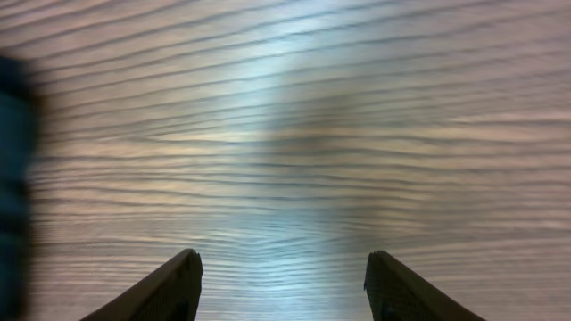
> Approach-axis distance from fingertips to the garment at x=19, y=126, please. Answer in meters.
around 0.102 meters
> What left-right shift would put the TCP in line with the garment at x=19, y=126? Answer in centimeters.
16.9 centimeters to the left
